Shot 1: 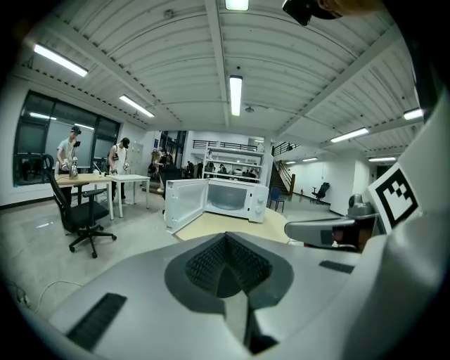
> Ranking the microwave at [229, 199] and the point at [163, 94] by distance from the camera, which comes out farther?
The point at [163, 94].
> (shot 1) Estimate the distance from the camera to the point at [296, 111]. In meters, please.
2.17 m.
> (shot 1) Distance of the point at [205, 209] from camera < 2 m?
Yes.
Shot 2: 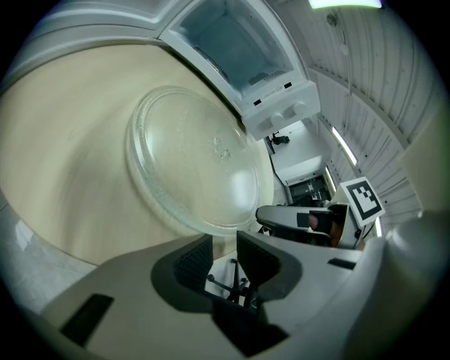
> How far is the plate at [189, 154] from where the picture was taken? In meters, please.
0.13 m.
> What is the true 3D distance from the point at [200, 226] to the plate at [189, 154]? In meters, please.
0.09 m.
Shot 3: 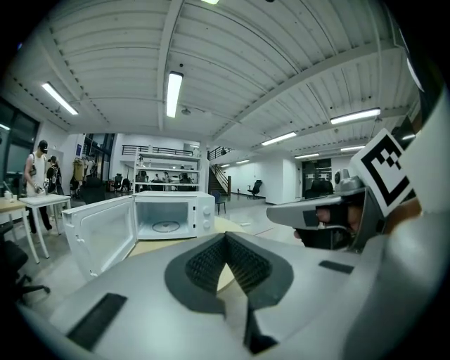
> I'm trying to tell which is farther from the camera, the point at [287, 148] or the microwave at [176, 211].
The point at [287, 148].
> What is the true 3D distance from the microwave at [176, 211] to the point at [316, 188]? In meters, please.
1.85 m.
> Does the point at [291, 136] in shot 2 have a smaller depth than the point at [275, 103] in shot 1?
No.
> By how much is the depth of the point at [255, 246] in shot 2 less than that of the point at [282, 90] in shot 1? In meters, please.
1.54 m.
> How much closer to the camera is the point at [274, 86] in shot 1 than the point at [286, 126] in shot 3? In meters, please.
1.33 m.
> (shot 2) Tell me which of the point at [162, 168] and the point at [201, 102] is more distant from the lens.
The point at [201, 102].
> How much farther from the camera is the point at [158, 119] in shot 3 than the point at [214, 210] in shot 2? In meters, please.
2.39 m.
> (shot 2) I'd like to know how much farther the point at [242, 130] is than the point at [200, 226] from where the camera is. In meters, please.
0.20 m.
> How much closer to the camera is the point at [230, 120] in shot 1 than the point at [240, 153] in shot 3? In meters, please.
2.29 m.
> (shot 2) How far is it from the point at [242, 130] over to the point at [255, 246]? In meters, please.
0.33 m.
